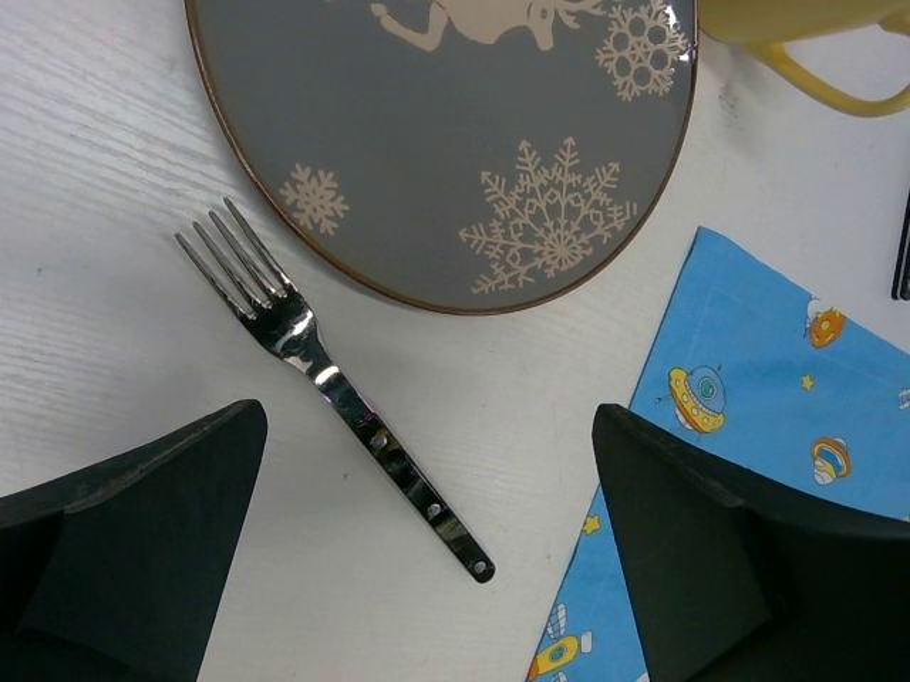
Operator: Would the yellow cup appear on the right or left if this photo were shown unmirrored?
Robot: right
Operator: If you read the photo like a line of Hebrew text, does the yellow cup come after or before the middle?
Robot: before
